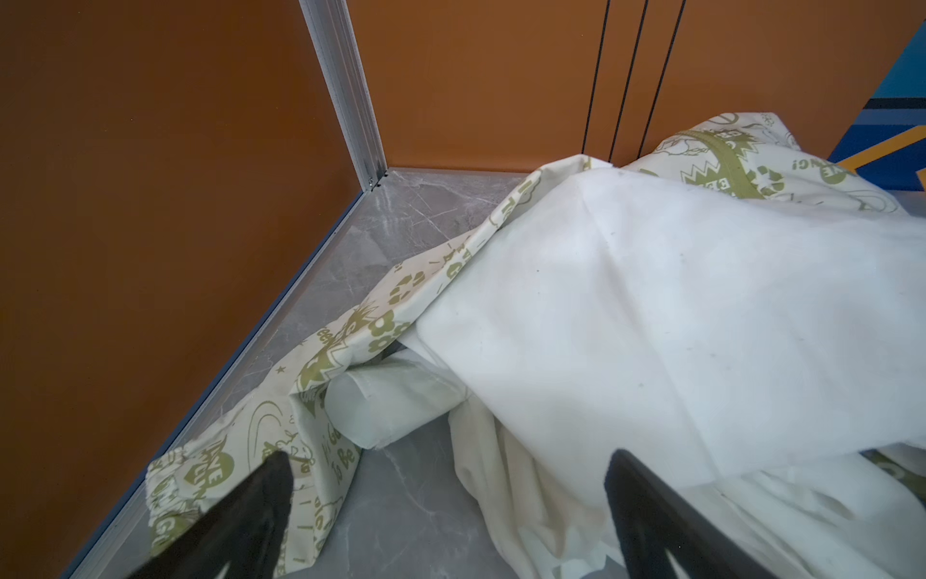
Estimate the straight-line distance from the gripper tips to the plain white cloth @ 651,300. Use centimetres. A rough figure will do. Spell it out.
ten centimetres

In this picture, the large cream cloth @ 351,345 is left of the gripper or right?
left

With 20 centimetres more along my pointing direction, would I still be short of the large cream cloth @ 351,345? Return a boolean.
false

